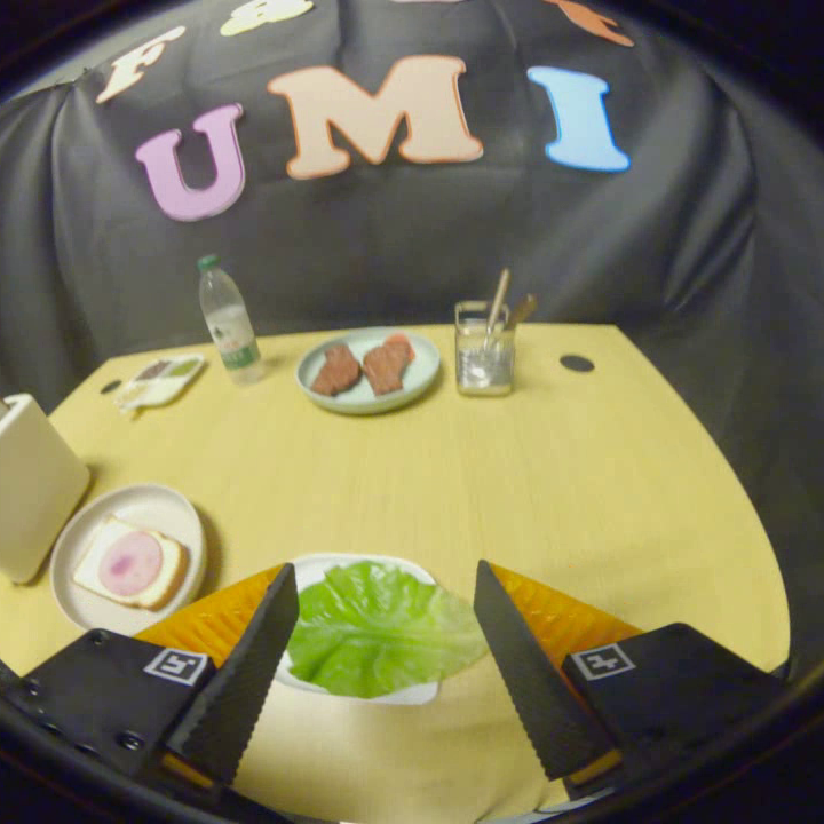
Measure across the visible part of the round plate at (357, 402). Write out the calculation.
True size ≈ 21.3 cm
Opposite edges: (296, 371), (437, 371)
Apparent size = 437 − 296 = 141 px
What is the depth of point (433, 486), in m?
0.38
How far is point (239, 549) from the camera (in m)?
0.32
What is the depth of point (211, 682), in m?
0.06
